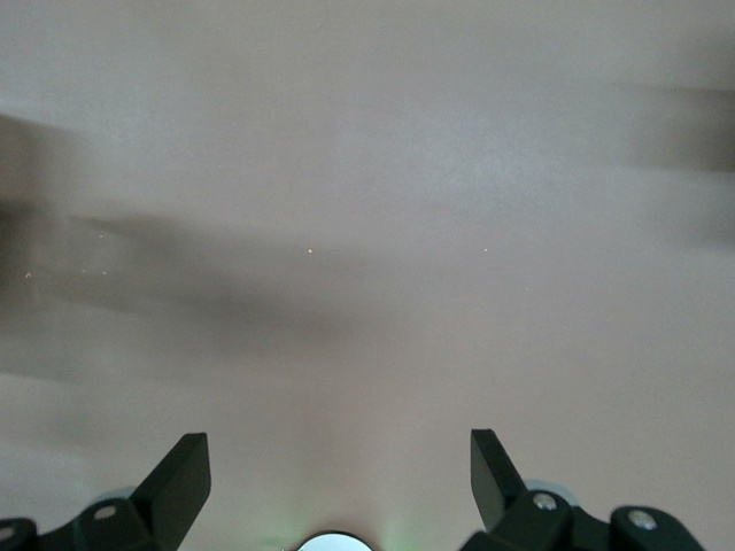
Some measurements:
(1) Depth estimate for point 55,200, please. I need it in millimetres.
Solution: It's 648 mm away.
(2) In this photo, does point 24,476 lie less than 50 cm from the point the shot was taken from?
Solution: no
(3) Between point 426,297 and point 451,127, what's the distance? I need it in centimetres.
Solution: 23.4 cm or so.
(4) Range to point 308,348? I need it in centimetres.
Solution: That's 66.3 cm.
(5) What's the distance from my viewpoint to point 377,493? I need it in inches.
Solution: Roughly 27.6 in from the viewpoint.
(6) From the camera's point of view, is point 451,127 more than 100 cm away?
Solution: no
